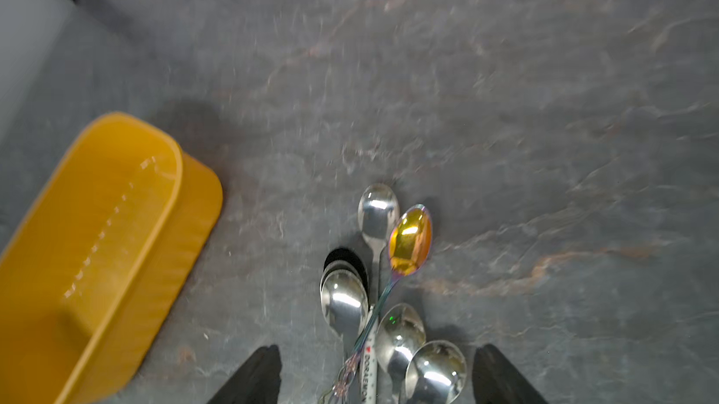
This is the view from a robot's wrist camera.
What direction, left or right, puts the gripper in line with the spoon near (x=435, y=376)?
right

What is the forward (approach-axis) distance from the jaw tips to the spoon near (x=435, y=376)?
around 6.7cm

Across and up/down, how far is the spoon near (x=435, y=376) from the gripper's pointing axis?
3.9cm to the right, 10.9cm down

